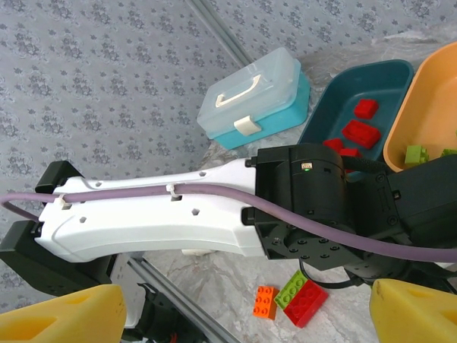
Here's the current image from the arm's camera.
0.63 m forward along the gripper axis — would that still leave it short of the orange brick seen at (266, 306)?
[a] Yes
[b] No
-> b
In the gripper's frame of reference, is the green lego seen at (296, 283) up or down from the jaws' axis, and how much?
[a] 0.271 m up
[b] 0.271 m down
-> b
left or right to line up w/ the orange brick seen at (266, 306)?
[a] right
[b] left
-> a
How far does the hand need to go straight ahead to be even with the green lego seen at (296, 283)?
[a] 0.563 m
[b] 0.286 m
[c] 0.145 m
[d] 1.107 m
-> b
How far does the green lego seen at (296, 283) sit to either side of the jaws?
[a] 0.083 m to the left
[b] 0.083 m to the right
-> b
